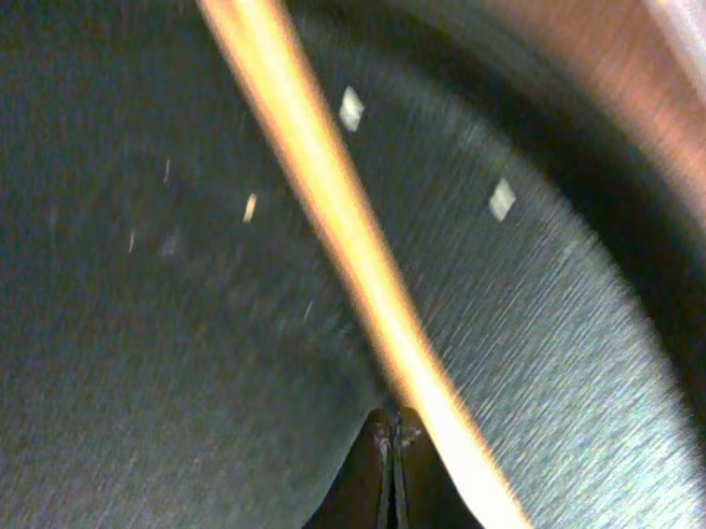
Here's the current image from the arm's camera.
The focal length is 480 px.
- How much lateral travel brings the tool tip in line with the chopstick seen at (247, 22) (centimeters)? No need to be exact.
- 3 cm left
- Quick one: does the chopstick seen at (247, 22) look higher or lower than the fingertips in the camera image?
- higher
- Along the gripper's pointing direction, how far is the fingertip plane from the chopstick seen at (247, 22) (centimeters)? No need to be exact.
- approx. 6 cm
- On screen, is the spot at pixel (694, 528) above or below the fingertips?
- below
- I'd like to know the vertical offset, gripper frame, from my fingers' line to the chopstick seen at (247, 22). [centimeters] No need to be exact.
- 7 cm up
